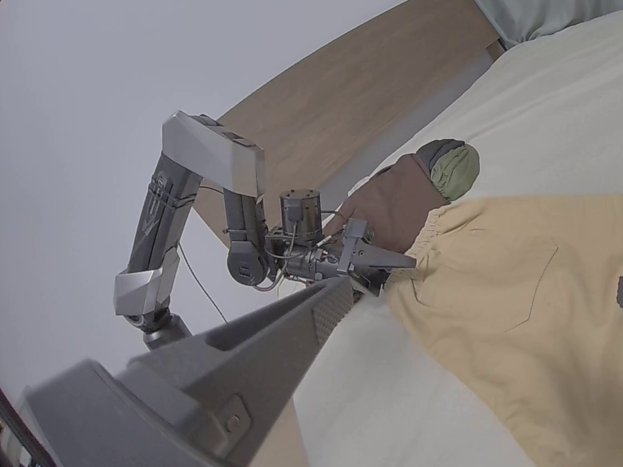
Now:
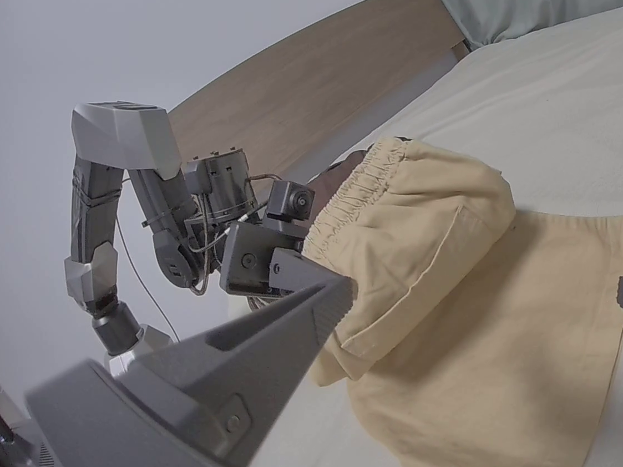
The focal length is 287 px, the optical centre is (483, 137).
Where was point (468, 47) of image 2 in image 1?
[503, 45]
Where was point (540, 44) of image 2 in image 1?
[579, 39]
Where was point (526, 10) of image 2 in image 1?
[561, 5]
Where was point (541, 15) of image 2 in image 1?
[576, 9]
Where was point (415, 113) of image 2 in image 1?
[459, 115]
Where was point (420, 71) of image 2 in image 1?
[457, 72]
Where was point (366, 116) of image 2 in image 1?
[408, 119]
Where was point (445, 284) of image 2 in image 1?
moved
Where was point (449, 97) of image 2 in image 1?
[492, 97]
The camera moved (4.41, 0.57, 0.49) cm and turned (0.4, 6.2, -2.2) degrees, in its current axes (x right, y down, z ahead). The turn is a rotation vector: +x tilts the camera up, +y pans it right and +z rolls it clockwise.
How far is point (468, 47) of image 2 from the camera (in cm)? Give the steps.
In image 1: (503, 45)
Lens distortion: small
Corrected for the turn = (503, 45) rotated by (-0.4, -6.2, 2.2) degrees = (475, 48)
Shift in x = 475 - 468 = 7 px, too small to triangulate
Depth ~ 151.3 cm
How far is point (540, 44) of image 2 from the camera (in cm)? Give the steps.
In image 1: (579, 39)
Lens distortion: small
Corrected for the turn = (579, 39) rotated by (-0.4, -6.2, 2.2) degrees = (549, 47)
Shift in x = 549 - 540 = 9 px, too small to triangulate
Depth ~ 99.8 cm
